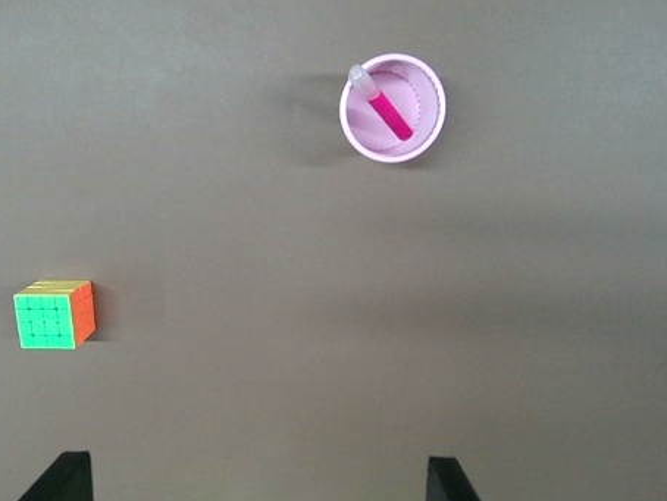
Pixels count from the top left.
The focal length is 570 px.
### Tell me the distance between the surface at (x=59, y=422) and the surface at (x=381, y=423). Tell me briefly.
About 38.2 centimeters, straight-line.

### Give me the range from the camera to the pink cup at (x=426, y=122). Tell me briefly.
53.4 centimeters or so.

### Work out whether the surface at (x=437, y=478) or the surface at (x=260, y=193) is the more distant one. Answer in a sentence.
The surface at (x=260, y=193) is more distant.

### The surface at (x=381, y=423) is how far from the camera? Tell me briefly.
65.9 centimeters from the camera.

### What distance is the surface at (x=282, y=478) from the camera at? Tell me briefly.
Around 67.1 centimeters.

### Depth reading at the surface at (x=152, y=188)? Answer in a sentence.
It's roughly 59.6 centimeters from the lens.

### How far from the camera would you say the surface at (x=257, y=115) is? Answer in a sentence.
The surface at (x=257, y=115) sits about 58.4 centimeters away.

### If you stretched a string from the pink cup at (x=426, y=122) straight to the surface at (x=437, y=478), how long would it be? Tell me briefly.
approx 43.2 centimeters

